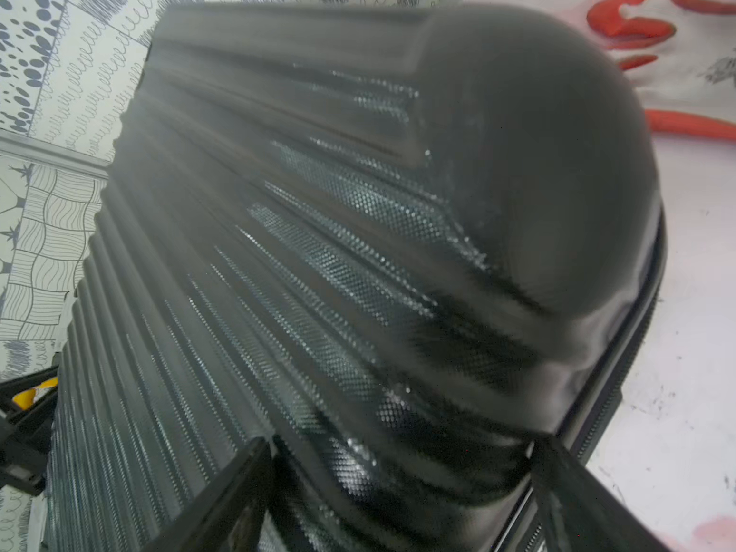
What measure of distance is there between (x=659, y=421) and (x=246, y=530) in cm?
24.5

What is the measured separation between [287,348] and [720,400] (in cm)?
25.1

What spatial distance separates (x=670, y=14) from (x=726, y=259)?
0.525 feet

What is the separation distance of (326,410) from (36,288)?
0.832 metres

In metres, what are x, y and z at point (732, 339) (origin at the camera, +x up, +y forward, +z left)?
(-0.036, 0.172, -0.219)

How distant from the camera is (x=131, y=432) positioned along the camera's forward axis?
0.578 feet

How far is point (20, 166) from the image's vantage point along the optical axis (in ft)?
2.163

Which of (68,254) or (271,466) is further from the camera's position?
(68,254)

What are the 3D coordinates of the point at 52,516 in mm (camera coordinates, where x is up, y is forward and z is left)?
(-191, 300, 267)

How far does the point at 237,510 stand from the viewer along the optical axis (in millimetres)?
77

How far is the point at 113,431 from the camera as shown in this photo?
0.193 m

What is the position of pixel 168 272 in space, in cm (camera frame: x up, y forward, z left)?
(0.2, 16.2, 9.4)

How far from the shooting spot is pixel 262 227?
11.4 centimetres

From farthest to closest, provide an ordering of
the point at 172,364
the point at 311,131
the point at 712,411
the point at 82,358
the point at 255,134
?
the point at 82,358, the point at 712,411, the point at 172,364, the point at 255,134, the point at 311,131

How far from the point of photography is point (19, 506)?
59.7cm

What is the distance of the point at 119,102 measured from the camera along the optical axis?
55.8 centimetres

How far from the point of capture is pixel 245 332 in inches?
4.53

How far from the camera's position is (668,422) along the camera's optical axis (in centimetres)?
18.7

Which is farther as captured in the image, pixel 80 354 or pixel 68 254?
pixel 68 254

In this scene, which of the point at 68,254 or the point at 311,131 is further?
the point at 68,254

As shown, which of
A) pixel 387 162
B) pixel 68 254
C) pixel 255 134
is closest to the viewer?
pixel 387 162

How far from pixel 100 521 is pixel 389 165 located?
25.4 centimetres

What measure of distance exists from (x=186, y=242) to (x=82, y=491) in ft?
0.628
